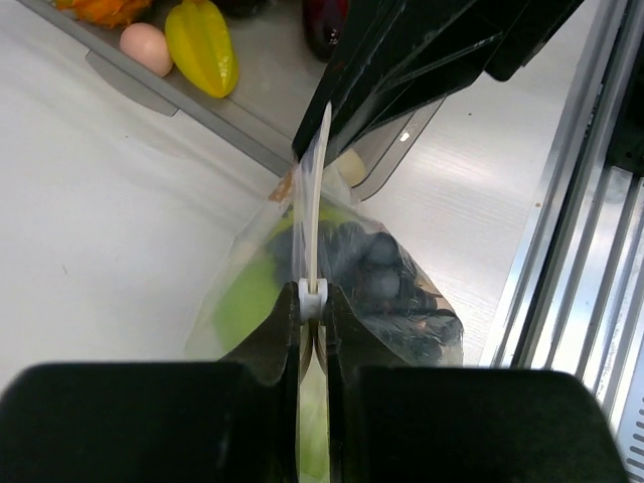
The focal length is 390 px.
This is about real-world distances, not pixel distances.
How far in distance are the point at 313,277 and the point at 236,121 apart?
312mm

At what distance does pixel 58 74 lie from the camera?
0.405m

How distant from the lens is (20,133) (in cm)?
39.4

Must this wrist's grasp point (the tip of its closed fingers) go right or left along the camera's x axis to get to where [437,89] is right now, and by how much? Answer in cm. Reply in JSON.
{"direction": "right", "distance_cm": 4.6}

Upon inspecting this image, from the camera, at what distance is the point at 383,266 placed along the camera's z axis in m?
0.204

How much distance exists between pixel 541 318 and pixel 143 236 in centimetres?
38.5

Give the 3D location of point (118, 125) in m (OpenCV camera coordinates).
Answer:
(-0.209, -0.122, 0.395)

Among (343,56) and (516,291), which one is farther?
(516,291)

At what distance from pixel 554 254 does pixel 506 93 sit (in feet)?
0.563

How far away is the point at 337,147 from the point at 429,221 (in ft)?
0.849

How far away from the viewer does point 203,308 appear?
34.9 cm

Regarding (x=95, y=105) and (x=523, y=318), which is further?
(x=95, y=105)

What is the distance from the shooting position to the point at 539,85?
404mm

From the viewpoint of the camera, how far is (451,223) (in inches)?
14.91

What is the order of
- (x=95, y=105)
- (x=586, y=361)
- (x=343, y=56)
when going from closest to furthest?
1. (x=343, y=56)
2. (x=586, y=361)
3. (x=95, y=105)

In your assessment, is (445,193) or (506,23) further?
(445,193)

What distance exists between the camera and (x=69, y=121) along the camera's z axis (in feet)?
1.300

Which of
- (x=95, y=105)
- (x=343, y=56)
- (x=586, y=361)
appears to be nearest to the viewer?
(x=343, y=56)

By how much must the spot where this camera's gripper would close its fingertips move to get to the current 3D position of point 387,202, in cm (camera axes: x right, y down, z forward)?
(6.4, -6.1, 23.3)

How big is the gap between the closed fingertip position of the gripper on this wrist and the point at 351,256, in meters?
0.051

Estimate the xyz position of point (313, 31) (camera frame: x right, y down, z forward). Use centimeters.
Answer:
(-1.0, -20.3, 37.0)

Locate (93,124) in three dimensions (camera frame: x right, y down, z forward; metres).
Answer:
(-0.235, -0.123, 0.396)

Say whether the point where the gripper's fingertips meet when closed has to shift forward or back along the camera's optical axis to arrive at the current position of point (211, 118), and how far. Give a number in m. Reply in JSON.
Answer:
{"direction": "forward", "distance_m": 0.155}

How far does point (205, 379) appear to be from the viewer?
4.0cm

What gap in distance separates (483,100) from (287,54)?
0.209 meters

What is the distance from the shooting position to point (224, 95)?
0.372 m

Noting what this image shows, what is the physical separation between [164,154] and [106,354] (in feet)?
0.651
